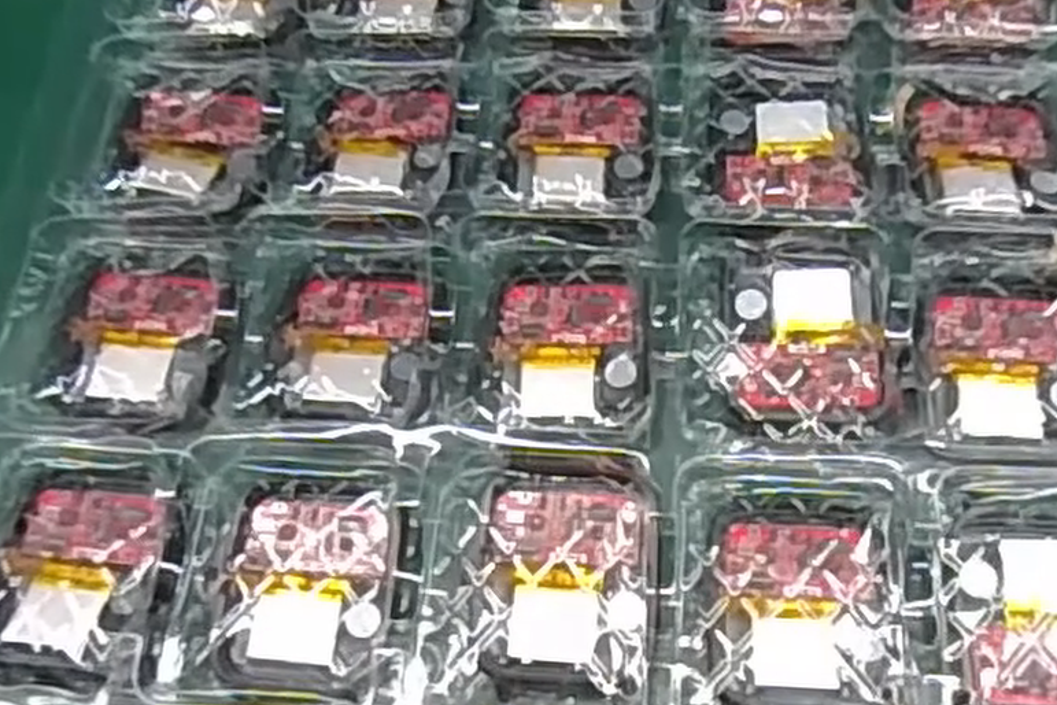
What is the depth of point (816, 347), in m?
0.23
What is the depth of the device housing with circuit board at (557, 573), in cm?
21.3
